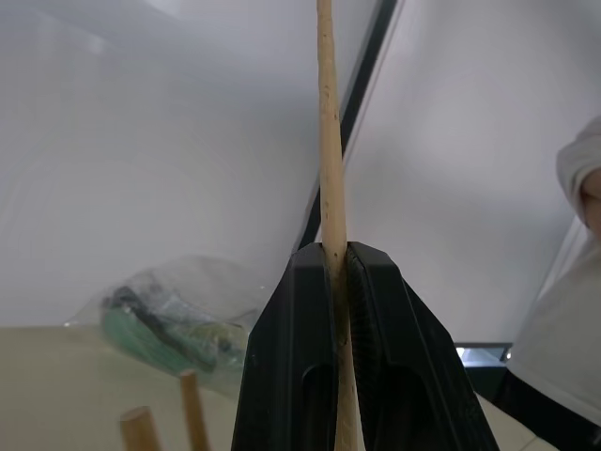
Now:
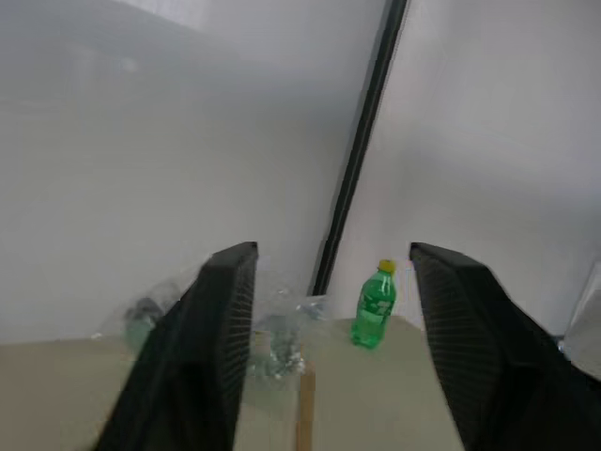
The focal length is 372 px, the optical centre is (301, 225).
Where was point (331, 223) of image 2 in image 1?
[308, 221]
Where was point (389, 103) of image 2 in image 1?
[371, 107]
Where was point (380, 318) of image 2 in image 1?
hidden
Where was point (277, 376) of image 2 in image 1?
hidden
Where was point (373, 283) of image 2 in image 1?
hidden
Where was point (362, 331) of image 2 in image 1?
hidden
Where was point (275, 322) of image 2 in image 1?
[254, 316]
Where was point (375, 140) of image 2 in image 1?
[355, 142]
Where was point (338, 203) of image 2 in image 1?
[316, 202]
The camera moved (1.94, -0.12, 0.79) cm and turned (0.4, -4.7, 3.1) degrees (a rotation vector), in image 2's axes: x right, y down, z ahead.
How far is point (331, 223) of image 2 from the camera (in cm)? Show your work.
Same point in image 1: (308, 221)
Lens distortion: small
Corrected for the turn = (308, 221) rotated by (-0.4, 4.7, -3.1) degrees = (338, 222)
Parallax in x = 338 - 331 = 7 px, too small to triangulate
Depth ~ 95.8 cm
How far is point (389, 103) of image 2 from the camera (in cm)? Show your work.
Same point in image 1: (371, 107)
Lens distortion: small
Corrected for the turn = (371, 107) rotated by (-0.4, 4.7, -3.1) degrees = (396, 103)
Parallax in x = 396 - 389 = 7 px, too small to triangulate
Depth ~ 94.2 cm
